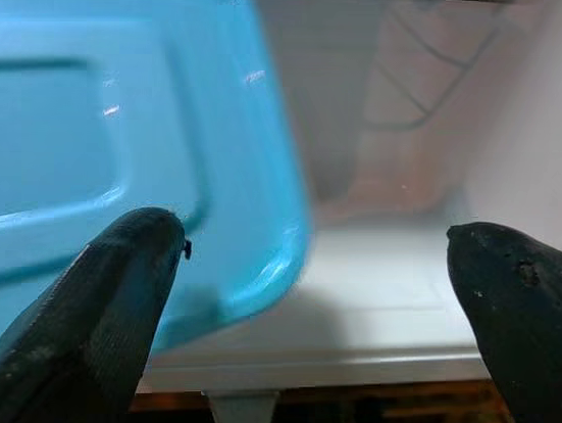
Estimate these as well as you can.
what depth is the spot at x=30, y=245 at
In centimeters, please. Around 11.9cm
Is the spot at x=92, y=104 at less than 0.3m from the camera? Yes
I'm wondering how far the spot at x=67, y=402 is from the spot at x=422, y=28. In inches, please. Around 13.4in
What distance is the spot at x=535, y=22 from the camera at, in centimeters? Around 22.5cm
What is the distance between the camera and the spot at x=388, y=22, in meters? Around 0.322m
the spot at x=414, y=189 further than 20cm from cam Yes
